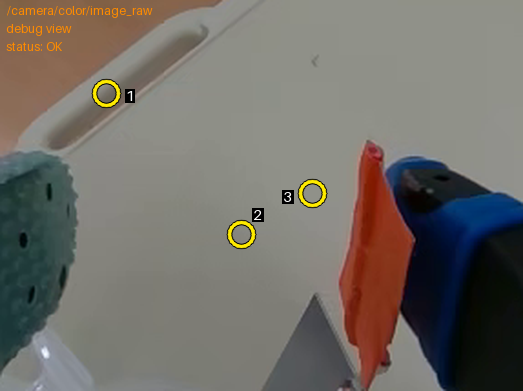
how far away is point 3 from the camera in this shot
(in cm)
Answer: around 31.6 cm
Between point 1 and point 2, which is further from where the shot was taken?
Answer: point 1
